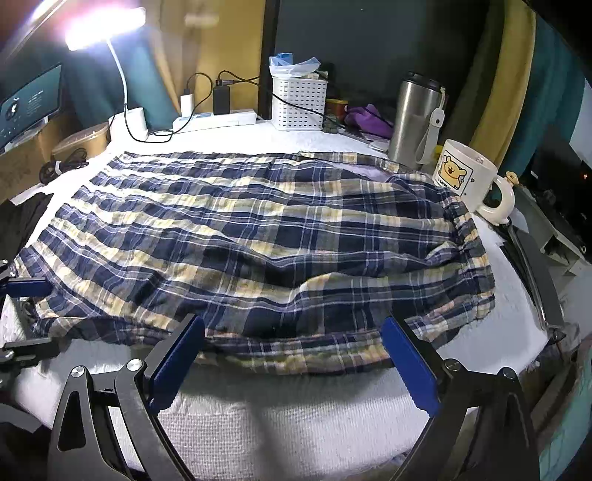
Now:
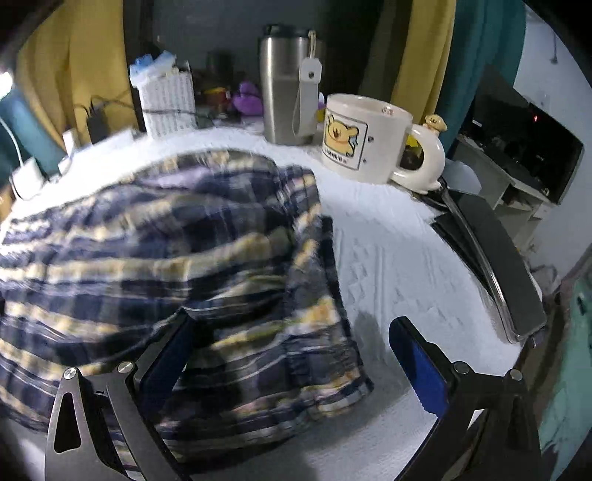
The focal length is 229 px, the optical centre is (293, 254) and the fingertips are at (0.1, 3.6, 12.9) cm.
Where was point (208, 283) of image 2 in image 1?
[414, 235]
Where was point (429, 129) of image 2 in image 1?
[508, 182]
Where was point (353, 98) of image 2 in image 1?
[461, 146]
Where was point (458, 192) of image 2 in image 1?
[519, 229]
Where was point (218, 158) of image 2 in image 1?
[390, 166]
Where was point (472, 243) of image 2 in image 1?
[525, 265]
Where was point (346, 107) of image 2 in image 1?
[459, 152]
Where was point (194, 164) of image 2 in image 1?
[370, 164]
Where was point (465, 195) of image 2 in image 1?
[522, 232]
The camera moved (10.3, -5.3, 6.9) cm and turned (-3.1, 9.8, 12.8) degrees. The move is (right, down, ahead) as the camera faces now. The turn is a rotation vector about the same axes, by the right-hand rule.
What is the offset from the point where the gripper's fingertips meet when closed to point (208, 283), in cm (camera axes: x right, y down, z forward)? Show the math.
Same point in image 1: (414, 235)
Lens distortion: too large to triangulate
Depth by eye ≈ 10.2 cm
Right of the camera ≈ -4.0 cm
Down from the camera ≈ 1.4 cm
Offset = (right, down, depth) − fingertips = (-4.0, 1.4, 10.2) − (0.1, 3.6, 12.9) = (-4.1, -2.2, -2.7) cm
Between the fingers? no
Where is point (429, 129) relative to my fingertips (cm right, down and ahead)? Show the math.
Same point in image 1: (508, 182)
Lens distortion: too large to triangulate
Depth by eye ≈ 17.2 cm
Right of the camera ≈ 13.5 cm
Down from the camera ≈ -12.4 cm
Offset = (right, down, depth) − fingertips = (13.5, -12.4, 17.2) − (0.1, 3.6, 12.9) = (13.4, -16.0, 4.3) cm
Between the fingers? no
